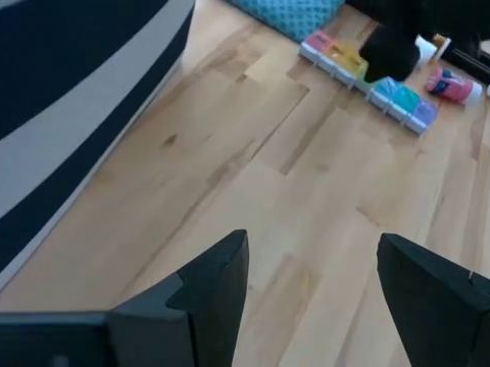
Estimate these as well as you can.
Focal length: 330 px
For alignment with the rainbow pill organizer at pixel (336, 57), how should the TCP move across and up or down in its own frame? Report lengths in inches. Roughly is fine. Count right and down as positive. (3, -3)
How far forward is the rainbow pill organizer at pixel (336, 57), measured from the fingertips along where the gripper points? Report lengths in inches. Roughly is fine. 17
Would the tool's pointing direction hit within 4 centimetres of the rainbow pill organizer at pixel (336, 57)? no
